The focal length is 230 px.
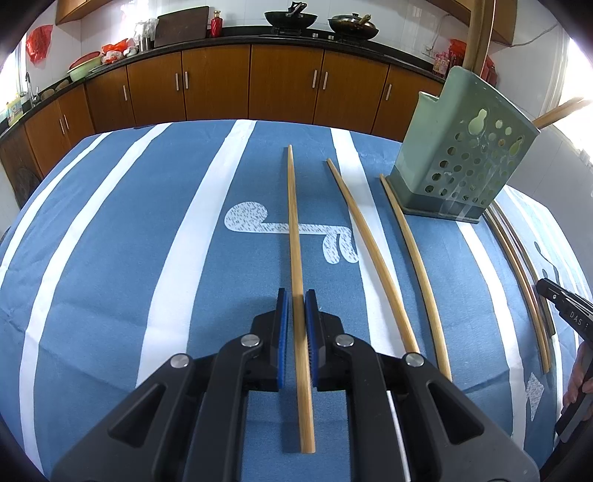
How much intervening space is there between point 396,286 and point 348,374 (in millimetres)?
99

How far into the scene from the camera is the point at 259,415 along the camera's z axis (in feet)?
0.29

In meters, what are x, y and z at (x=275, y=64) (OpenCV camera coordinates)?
(-0.107, -0.933, 0.925)

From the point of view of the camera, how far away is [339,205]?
0.19 metres

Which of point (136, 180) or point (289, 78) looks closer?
point (136, 180)

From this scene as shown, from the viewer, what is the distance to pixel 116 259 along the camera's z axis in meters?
0.13

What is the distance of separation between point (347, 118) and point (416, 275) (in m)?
1.32

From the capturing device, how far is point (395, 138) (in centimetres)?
130.5

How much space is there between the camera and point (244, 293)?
132 mm

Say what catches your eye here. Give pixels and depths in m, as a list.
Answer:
- green perforated utensil holder (463, 156): 0.145 m

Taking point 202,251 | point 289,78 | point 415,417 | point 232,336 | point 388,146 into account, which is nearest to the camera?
point 415,417

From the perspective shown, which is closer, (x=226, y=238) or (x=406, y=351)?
(x=406, y=351)

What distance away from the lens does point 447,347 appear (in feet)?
0.39

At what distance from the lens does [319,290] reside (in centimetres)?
13.9

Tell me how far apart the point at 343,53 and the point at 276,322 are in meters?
1.32

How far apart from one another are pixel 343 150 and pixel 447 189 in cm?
13.3

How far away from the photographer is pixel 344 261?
0.509ft

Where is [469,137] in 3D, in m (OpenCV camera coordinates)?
(0.140, -0.084, 0.129)
